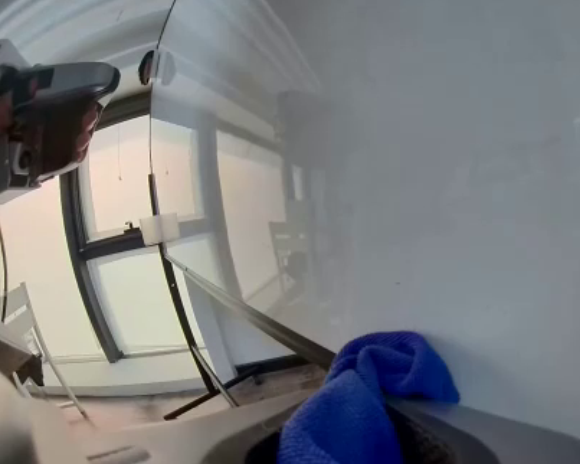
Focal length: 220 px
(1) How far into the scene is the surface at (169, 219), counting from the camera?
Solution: 83.6cm.
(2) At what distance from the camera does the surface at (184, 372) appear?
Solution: 125.9cm.
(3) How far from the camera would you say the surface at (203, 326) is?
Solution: 116.7cm.
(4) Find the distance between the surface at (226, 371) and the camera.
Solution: 119.3cm.
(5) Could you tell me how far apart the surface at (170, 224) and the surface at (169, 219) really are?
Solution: 1.7cm.
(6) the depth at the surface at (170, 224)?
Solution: 83.5cm.
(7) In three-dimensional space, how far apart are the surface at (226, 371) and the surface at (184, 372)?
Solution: 32.7cm.
